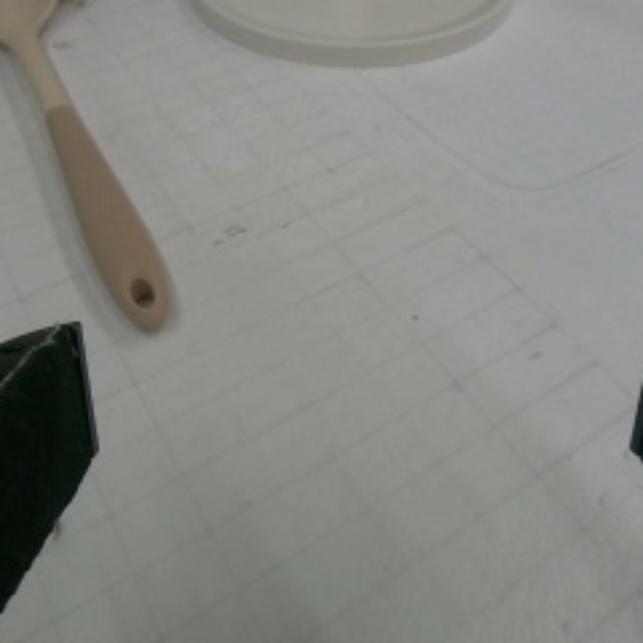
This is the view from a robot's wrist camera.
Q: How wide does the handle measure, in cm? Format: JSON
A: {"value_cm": 2.3}
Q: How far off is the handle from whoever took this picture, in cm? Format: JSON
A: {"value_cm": 21.9}
